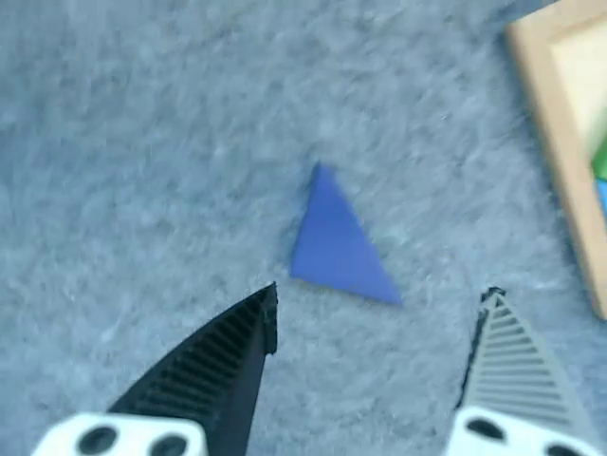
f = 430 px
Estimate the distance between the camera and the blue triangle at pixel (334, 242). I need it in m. 0.163 metres.
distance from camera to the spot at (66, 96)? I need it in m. 0.162 metres.
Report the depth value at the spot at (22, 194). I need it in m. 0.173 metres.
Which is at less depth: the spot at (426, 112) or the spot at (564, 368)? The spot at (426, 112).
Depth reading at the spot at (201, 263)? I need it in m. 0.177 metres.
